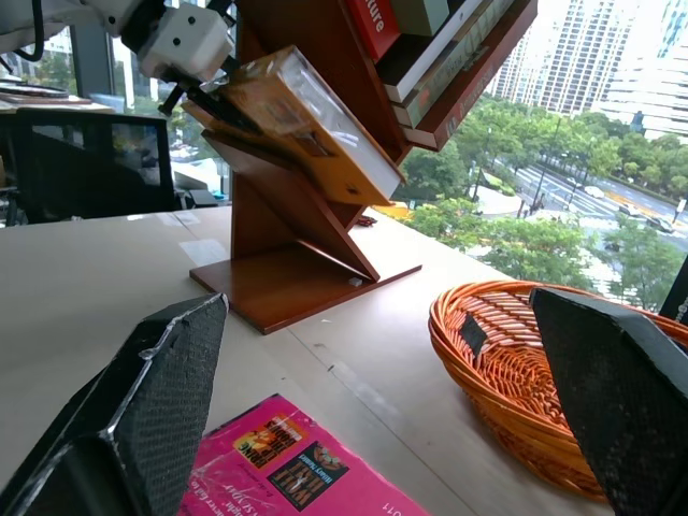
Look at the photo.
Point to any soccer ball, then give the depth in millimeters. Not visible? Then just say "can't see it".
can't see it
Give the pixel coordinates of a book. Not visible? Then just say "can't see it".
column 306, row 123
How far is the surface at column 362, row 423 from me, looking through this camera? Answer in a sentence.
The camera's distance to the surface at column 362, row 423 comes out to 327 mm.
